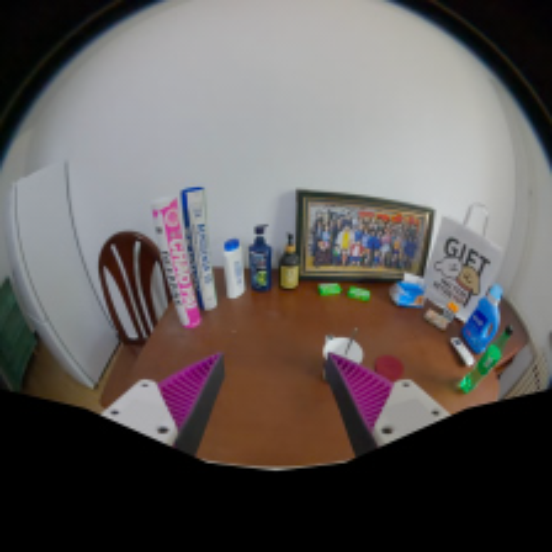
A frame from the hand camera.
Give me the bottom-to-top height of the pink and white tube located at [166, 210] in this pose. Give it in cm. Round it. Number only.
39
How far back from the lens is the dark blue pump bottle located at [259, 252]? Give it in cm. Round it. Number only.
72
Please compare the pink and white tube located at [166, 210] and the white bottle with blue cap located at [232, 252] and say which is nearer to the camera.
pink and white tube
